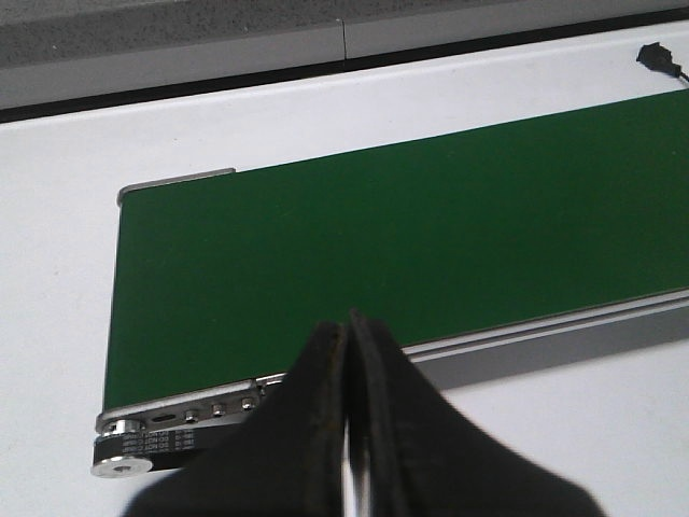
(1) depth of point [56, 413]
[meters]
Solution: around 0.337 meters
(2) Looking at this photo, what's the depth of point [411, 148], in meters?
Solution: around 0.365 meters
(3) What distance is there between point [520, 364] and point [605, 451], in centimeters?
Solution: around 6.6 centimeters
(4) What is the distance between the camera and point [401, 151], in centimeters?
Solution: around 36.4 centimeters
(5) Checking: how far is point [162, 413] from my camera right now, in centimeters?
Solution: around 26.6 centimeters
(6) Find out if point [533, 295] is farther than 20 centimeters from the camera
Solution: yep
